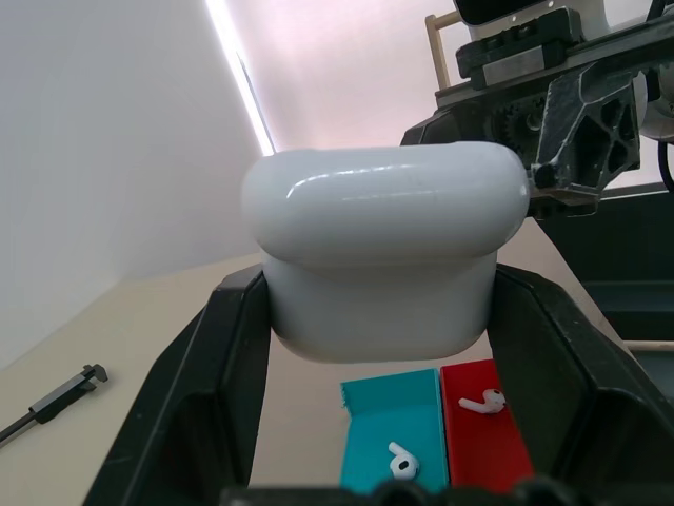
Distance of the teal tray at <368, 411> from the lens (mm)?
Answer:
That's 295 mm.
Compute the norm of the vector from the teal tray at <368, 411> to the point at <451, 112>. Measure in mm.
Answer:
Approximately 217 mm.
How far off is the point at <451, 112> from whoever took this picture (mm)?
Answer:
Roughly 154 mm.
how far away is the point at <291, 178> from the camera in this shot
Measure in mm.
Answer:
I'd estimate 73 mm.
Determine the distance from the point at <603, 96> to the point at <484, 413>. Measure in mm.
Answer:
They're about 219 mm apart.
Of the point at <603, 96> and the point at <467, 201>, which sits deeper in the scene?
Answer:
Looks like the point at <603, 96>.
Distance of the point at <497, 413> from the lens (mm)?
Answer:
Roughly 264 mm from the viewpoint.
What depth would a depth sensor at the camera report for the point at <636, 45> (mm)?
Answer:
It's about 108 mm away.
